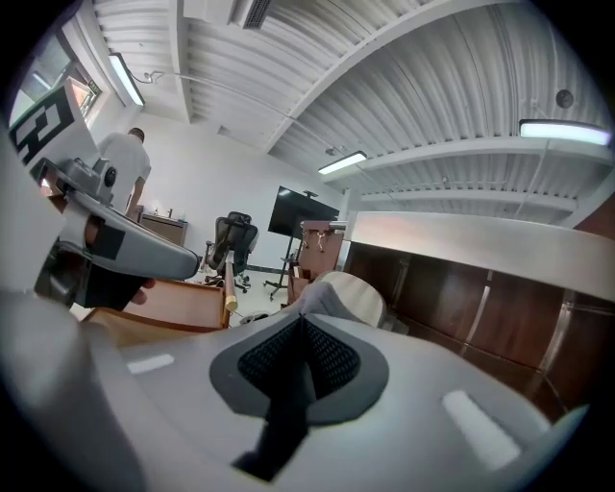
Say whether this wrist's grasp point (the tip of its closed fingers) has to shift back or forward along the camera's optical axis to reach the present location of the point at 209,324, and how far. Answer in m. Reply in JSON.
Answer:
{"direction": "forward", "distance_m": 0.269}

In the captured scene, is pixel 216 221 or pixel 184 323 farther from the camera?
pixel 216 221

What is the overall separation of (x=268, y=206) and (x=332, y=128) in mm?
1982

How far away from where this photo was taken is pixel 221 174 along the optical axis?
2.485 m

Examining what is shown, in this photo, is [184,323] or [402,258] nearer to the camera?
[184,323]

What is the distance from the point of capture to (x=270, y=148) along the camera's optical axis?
268.6 centimetres

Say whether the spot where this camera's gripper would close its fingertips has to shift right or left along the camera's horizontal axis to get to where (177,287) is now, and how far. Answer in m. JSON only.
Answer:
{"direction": "left", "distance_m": 0.538}

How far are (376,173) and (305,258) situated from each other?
10.773 ft

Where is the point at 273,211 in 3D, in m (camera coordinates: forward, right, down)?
(2.034, -0.459, -0.449)

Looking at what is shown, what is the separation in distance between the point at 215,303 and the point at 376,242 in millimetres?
600

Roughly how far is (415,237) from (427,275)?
0.441 metres

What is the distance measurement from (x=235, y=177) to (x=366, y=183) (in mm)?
3144

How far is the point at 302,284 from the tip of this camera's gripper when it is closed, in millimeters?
327

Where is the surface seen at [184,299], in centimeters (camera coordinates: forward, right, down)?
(44.1, -46.3, 21.8)

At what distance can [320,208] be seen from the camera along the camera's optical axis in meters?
2.429

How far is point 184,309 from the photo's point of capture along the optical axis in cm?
38.7

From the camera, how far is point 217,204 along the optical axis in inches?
100.02

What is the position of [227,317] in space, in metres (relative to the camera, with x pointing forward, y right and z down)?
(0.374, -0.233, 0.224)

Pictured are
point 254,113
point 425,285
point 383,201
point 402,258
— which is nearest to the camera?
point 425,285

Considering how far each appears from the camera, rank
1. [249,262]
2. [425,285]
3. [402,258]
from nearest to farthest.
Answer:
1. [425,285]
2. [402,258]
3. [249,262]

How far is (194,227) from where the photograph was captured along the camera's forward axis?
7.746ft

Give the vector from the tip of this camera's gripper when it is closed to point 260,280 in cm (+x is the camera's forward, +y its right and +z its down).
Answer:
(256.5, -84.5, 66.4)

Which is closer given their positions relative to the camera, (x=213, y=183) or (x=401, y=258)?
(x=401, y=258)

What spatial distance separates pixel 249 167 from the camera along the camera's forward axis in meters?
2.759

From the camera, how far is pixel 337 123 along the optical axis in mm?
1847

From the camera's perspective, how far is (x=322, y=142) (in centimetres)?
240.6

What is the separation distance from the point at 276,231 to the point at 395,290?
5.862 ft
